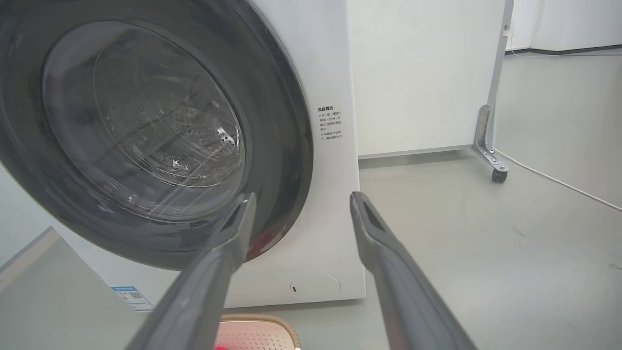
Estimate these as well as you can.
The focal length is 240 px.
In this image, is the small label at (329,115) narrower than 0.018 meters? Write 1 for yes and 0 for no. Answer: 0
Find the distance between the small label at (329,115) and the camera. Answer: Its depth is about 33.6 centimeters.
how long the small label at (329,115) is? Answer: Around 4.8 centimeters long.
